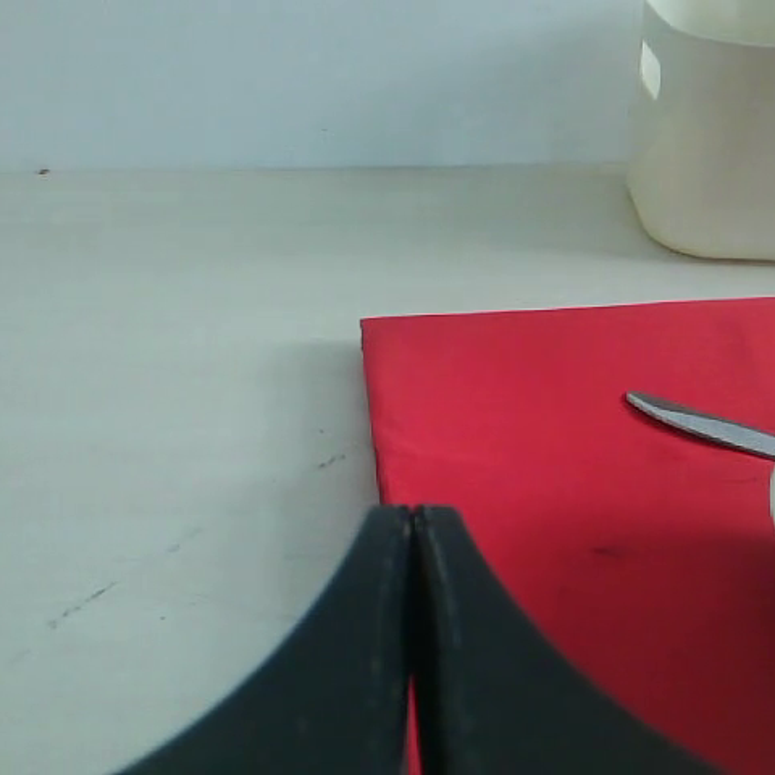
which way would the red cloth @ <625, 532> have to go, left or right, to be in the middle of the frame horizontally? Left.
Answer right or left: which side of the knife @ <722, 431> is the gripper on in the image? Left.
